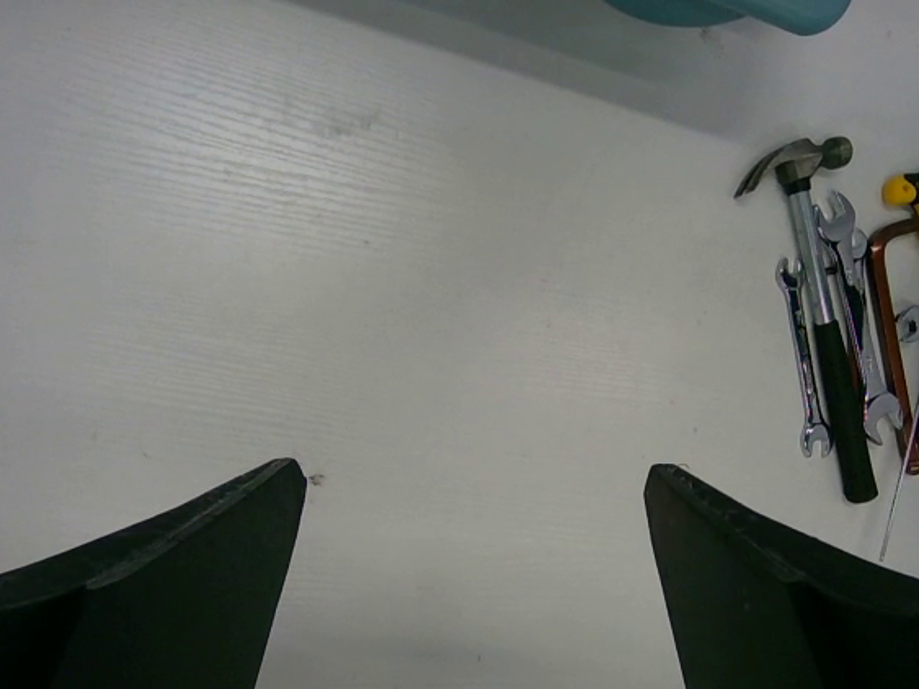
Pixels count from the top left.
The side of the gripper that the yellow-and-black screwdriver at [916, 188] is on is the right.
To grasp the small silver wrench at [789, 273], the jaws have to slide right.
The axial distance from the jaws to the small silver wrench at [789, 273] is 10 inches.
The along-axis distance from the fingertips to the yellow-and-black screwdriver at [916, 188] works out to 12 inches.
